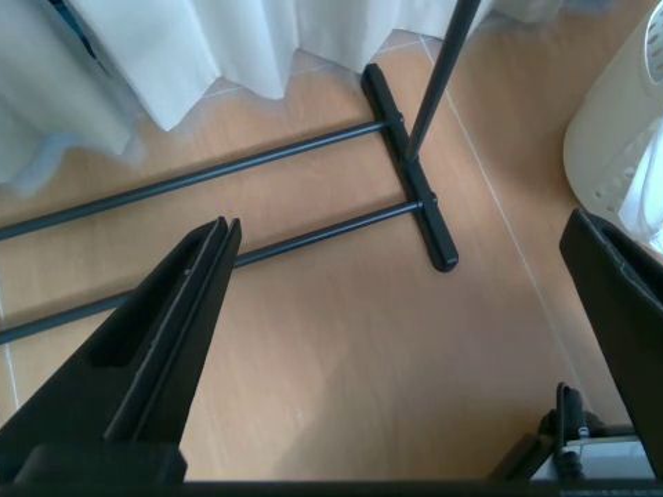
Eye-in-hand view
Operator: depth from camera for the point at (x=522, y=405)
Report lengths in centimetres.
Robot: Roughly 70.7 cm from the viewpoint.
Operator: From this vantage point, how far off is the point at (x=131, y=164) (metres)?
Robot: The depth is 0.815 m.
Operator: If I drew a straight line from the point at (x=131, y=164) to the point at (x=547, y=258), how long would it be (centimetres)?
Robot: It comes to 75.0 cm.
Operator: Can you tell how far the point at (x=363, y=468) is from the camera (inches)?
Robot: Close to 26.9 in.
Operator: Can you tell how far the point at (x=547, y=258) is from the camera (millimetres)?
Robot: About 775 mm.
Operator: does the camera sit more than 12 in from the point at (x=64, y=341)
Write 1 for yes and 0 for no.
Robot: 1
